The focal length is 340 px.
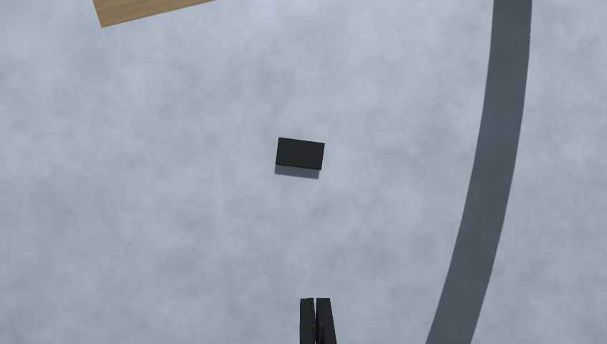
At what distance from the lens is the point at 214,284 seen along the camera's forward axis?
1.283 ft

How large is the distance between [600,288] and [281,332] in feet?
1.335

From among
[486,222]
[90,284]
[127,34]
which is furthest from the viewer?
[486,222]

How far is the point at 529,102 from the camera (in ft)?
1.306

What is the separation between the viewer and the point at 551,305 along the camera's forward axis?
0.432 meters

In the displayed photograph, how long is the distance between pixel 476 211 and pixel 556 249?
4.68 inches

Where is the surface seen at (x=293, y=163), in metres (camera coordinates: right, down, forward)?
(-0.011, -0.009, 0.365)

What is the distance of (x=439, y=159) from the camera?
397 mm

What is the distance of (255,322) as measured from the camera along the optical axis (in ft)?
1.315

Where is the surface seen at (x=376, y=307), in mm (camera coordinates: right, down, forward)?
(88, 162, 412)

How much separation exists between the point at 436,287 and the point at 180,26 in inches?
16.34

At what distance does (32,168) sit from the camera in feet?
1.179

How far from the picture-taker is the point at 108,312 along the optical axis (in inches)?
15.13

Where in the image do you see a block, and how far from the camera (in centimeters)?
(300, 153), 36.4 centimeters

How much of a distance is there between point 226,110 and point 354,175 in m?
0.160

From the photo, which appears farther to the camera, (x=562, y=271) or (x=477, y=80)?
(x=562, y=271)

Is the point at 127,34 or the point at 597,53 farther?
the point at 597,53

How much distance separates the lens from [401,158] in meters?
0.393
